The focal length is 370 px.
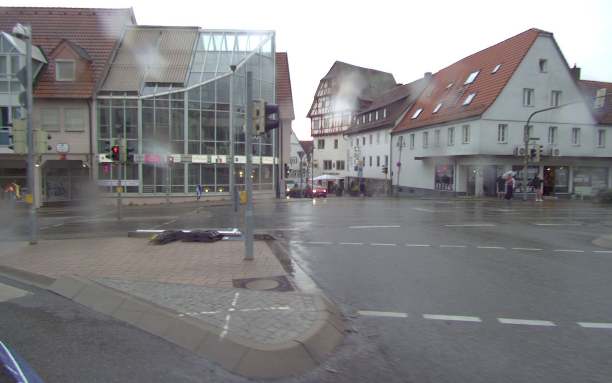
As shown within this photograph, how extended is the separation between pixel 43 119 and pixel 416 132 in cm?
2825

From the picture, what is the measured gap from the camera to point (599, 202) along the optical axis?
2453cm

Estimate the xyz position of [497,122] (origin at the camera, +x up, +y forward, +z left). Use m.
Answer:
(4.77, 25.89, -13.64)

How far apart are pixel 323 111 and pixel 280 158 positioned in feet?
116

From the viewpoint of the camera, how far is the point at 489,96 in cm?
2638

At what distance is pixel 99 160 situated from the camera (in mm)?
21316

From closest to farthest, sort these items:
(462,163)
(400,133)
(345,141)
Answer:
1. (462,163)
2. (400,133)
3. (345,141)

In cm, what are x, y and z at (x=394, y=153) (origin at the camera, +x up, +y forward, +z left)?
(376, 3743, -904)

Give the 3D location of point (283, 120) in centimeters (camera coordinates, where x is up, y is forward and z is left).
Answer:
(548, 2900, 177)

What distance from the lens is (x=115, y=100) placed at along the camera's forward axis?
21261mm

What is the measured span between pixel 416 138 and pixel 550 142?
10160 mm

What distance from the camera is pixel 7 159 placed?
21.2 metres

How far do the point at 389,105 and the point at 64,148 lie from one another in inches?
1222

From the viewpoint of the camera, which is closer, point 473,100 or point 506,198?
point 506,198

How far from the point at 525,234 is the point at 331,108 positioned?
2115 inches

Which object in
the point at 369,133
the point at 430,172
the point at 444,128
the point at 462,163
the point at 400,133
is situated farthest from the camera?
the point at 369,133

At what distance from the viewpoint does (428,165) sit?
31.6m

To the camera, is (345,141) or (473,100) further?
(345,141)

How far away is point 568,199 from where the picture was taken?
91.1ft

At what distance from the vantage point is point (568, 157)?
27701mm

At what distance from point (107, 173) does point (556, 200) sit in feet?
101

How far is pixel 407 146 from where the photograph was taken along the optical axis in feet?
114

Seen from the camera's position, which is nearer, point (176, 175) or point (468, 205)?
point (176, 175)
